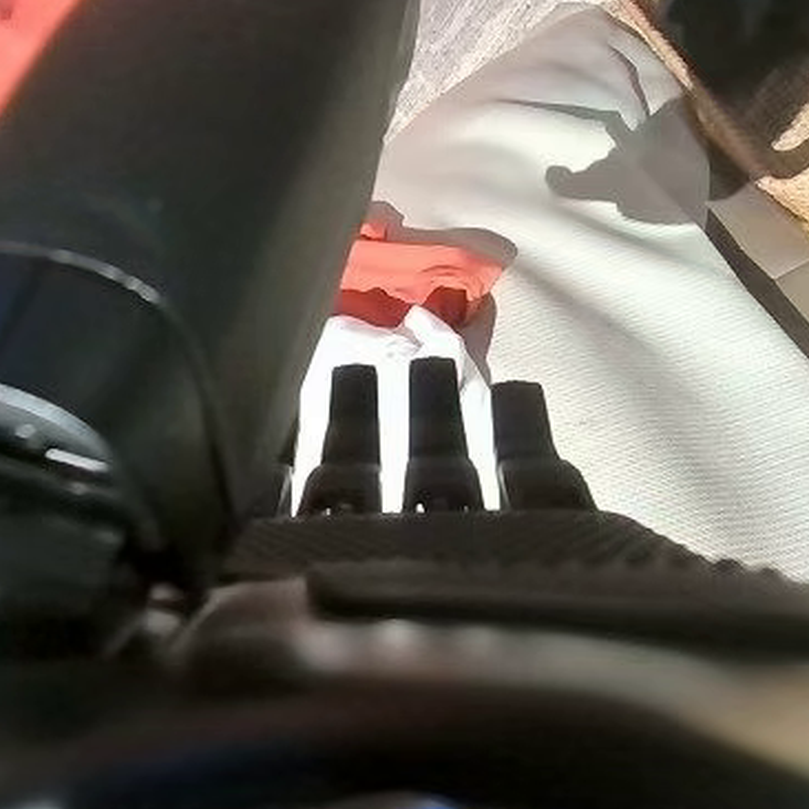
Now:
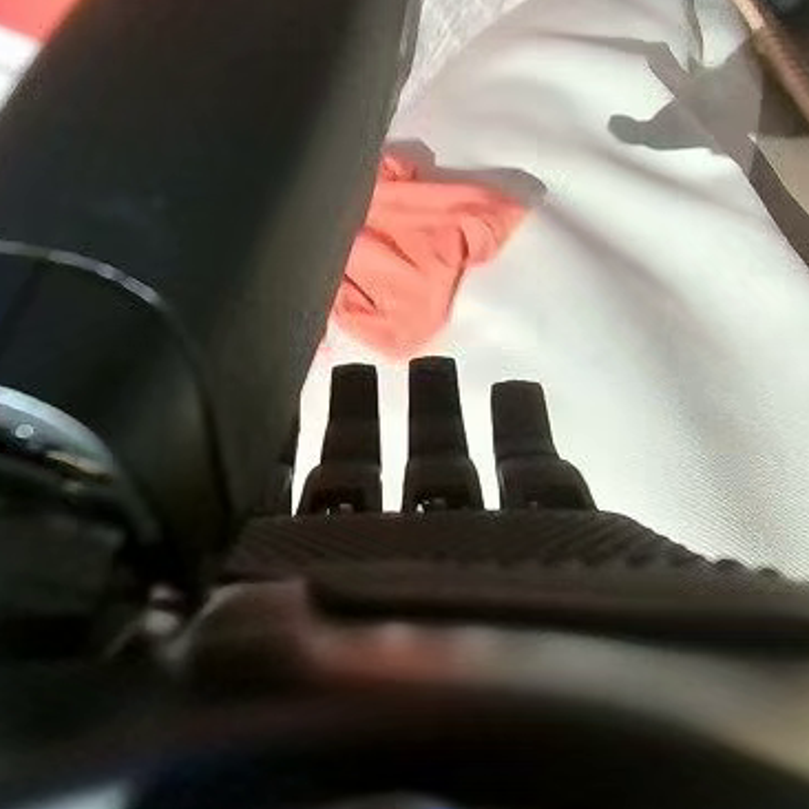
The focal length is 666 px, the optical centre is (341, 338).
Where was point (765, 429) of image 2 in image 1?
[758, 488]
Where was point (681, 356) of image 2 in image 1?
[666, 415]
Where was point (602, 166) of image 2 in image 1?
[565, 225]
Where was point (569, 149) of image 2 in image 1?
[532, 208]
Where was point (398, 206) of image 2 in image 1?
[373, 267]
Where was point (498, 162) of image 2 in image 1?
[465, 222]
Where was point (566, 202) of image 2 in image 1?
[536, 260]
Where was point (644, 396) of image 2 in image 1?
[634, 457]
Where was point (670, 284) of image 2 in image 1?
[647, 341]
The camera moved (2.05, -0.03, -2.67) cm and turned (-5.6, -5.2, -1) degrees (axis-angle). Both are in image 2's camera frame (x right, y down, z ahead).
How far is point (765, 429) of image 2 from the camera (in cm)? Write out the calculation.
In image 1: (758, 488)
Lens distortion: small
With the camera's turn undone = (758, 488) rotated by (5.6, 5.2, 1) degrees = (836, 436)
Disparity in x = 836 - 765 = 71 px
Pixels from centre = 836 - 341 = 495 px
Depth = (focal length · move right - pixels from centre · move ahead) / disparity = (666 · 2.05 - 495 · (-2.67)) / 71 = (1365.3 - (-1321.65)) / 71 = 2686.95 / 71 = 37.8 cm
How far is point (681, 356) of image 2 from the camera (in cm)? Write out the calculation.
In image 1: (666, 415)
Lens distortion: small
With the camera's turn undone = (666, 415) rotated by (5.6, 5.2, 1) degrees = (741, 358)
Disparity in x = 741 - 681 = 60 px
Pixels from centre = 741 - 341 = 400 px
Depth = (focal length · move right - pixels from centre · move ahead) / disparity = (666 · 2.05 - 400 · (-2.67)) / 60 = (1365.3 - (-1068)) / 60 = 2433.3 / 60 = 40.6 cm
